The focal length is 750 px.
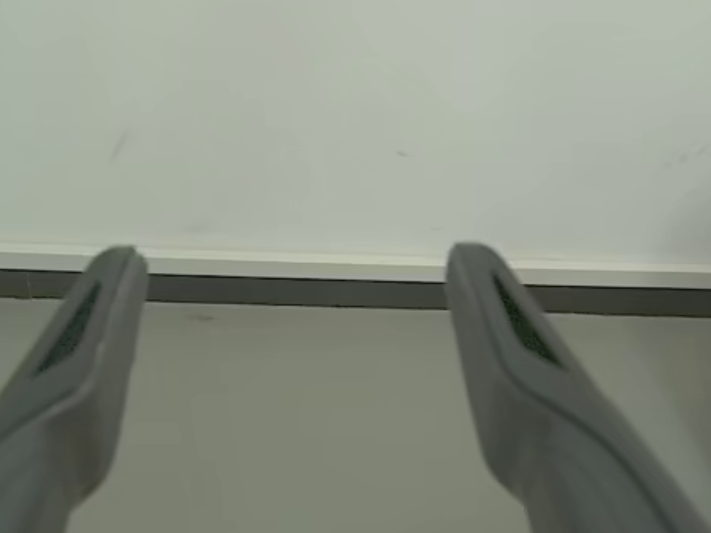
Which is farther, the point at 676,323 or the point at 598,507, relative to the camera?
the point at 676,323

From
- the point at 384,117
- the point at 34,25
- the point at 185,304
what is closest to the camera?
the point at 34,25

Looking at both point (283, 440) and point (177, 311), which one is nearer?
point (283, 440)

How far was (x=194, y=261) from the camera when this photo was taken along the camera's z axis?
78.8 centimetres

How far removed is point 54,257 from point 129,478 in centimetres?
25.6

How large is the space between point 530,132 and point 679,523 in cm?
71.7

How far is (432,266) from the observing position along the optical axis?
83.1cm

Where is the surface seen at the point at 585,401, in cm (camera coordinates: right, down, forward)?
(2.3, 1.4, 8.1)

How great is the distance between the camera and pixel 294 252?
80.9 centimetres

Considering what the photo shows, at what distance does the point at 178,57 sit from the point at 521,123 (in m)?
0.34

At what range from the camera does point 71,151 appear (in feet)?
2.30

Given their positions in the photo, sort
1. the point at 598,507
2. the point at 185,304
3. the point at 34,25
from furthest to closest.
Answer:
the point at 185,304 > the point at 34,25 > the point at 598,507

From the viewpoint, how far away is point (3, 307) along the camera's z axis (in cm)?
78.4

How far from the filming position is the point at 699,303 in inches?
36.14

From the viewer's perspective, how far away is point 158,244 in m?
0.78

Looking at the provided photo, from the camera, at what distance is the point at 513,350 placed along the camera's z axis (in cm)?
8.8

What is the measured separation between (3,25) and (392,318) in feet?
1.64

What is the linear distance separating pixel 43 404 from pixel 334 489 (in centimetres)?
61.9

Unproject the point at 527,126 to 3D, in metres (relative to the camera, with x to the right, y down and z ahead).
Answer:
(0.168, -0.138, 0.749)

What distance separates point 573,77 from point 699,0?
0.410 ft

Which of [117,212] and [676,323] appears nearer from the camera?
[117,212]

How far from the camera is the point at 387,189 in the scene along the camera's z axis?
0.77 m

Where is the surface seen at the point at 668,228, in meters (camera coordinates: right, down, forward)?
(0.338, -0.043, 0.848)
